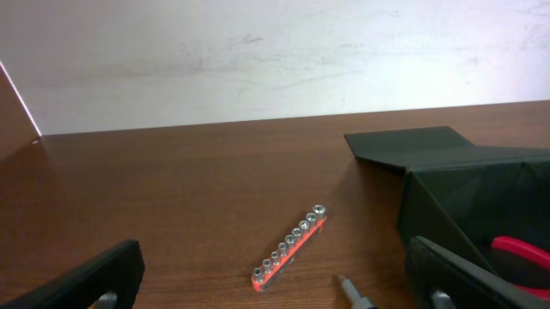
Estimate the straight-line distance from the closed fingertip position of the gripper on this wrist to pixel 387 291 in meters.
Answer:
0.22

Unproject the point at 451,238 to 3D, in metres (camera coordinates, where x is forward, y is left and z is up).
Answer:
(0.222, -0.142, -0.067)

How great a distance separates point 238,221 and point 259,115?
1.054 feet

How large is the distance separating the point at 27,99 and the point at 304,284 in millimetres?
705

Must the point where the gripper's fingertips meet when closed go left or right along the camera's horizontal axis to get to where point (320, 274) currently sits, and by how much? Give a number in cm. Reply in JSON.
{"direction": "right", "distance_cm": 4.7}

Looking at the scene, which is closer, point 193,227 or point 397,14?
point 193,227

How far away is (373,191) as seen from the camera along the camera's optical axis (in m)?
0.39

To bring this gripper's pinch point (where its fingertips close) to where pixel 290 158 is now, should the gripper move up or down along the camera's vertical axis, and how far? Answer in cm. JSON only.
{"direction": "up", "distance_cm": 2.8}

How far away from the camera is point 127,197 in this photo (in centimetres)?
41.7

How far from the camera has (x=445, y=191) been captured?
0.30m

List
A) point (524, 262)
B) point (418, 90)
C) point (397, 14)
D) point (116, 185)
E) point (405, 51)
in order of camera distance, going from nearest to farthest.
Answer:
point (524, 262)
point (116, 185)
point (397, 14)
point (405, 51)
point (418, 90)

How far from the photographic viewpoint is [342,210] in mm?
360

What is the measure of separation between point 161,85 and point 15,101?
310mm

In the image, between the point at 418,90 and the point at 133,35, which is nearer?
the point at 133,35

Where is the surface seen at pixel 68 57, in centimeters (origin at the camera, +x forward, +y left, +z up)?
(55.9, 41.9, 19.9)

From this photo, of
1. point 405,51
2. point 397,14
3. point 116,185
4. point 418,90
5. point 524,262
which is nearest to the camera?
point 524,262

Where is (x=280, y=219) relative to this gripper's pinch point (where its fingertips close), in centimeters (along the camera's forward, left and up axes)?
(26.1, -0.8, -4.8)

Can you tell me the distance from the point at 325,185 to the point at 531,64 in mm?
538

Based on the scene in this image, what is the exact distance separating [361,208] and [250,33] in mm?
388

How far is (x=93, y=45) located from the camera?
549mm

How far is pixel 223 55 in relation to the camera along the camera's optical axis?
561 mm

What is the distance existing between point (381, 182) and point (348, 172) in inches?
1.96

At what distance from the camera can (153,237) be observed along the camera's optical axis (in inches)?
13.52

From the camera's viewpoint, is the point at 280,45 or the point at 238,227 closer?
the point at 238,227

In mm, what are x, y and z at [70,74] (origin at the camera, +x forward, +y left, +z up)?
(576, 426, 169)

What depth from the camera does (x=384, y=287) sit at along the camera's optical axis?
0.26 metres

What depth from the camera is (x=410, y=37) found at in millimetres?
544
